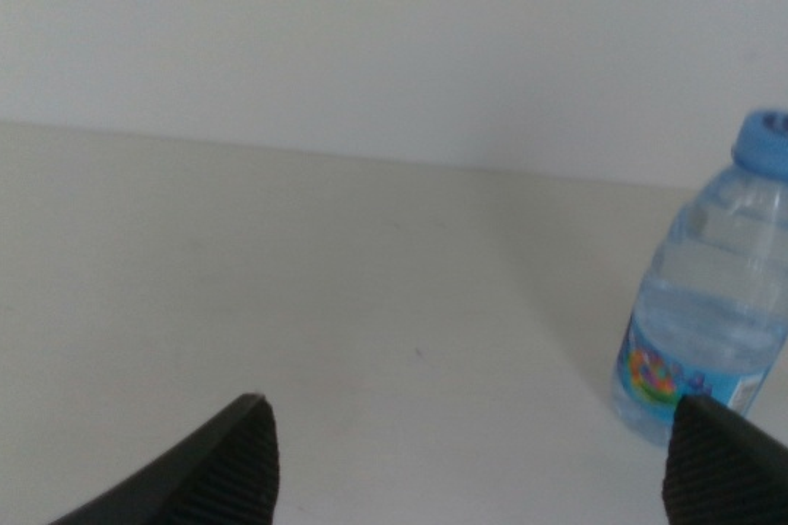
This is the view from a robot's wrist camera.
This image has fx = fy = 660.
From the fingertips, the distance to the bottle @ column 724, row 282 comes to 18.5 centimeters.
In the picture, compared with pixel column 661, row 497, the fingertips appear higher.
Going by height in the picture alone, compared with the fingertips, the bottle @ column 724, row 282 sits higher.
